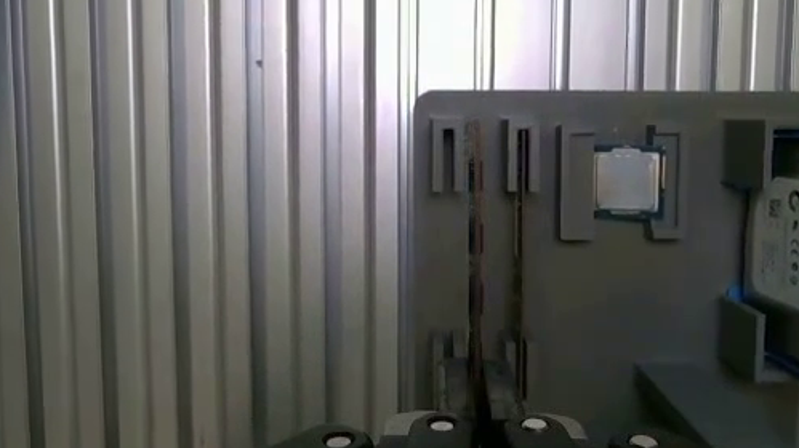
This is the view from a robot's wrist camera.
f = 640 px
Prompt: Any idea how wide the square processor chip at 630,181 is in centimeters?
Response: 3.2

Prompt: Let me know the depth of the square processor chip at 630,181. (in centimeters)
Response: 31.5

